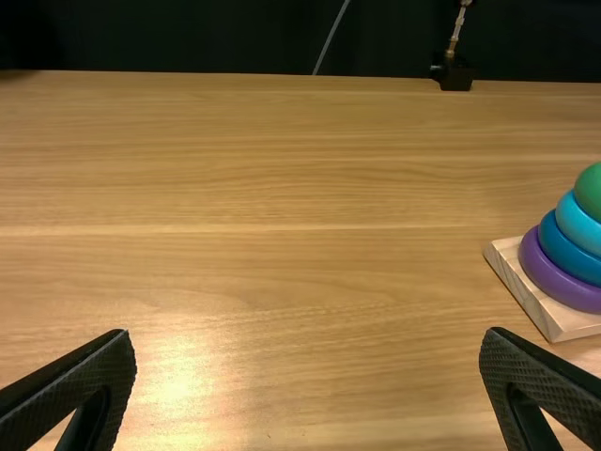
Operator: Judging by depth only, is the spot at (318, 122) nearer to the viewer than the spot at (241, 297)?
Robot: No
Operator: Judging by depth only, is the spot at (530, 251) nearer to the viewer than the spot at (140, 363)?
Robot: No
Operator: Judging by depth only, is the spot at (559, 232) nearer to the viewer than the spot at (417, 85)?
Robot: Yes
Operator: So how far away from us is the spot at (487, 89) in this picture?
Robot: 57.4 cm
